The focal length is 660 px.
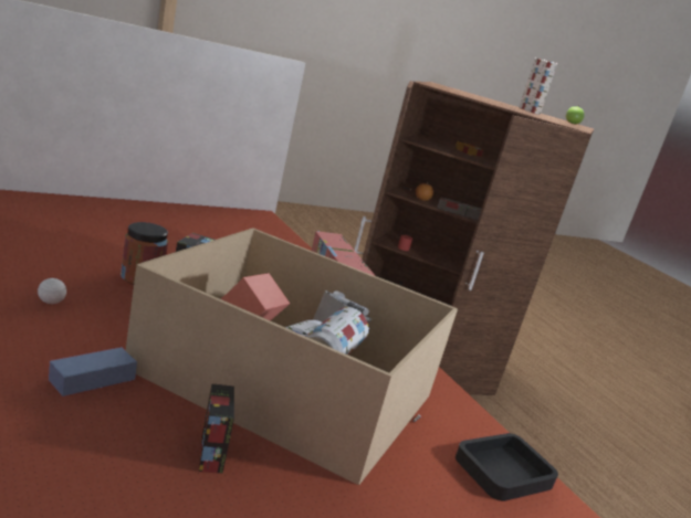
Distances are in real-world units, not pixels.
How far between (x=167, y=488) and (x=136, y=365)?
23.9 cm

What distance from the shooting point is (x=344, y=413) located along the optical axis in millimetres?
858

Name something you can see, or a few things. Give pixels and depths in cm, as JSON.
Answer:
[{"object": "block", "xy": [92, 371], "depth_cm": 92.7}, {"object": "jar", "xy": [142, 246], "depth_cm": 124.4}, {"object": "box", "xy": [217, 429], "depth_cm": 81.0}]

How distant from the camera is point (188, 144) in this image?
1738mm

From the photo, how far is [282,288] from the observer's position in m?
1.211

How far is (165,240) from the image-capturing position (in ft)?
4.175

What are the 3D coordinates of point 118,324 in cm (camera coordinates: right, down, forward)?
(-37.9, 11.0, 112.6)

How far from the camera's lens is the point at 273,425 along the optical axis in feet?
2.991

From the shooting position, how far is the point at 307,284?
1.186 meters

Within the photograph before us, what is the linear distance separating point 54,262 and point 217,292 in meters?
0.352

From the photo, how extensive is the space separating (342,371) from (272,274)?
0.406 metres

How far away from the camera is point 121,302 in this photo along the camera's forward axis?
47.29 inches

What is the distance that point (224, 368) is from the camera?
36.44 inches

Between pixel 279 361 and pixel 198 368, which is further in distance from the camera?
pixel 198 368

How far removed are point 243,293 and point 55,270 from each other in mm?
445

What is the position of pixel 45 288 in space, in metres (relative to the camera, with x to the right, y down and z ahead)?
(-0.492, 0.050, 1.114)
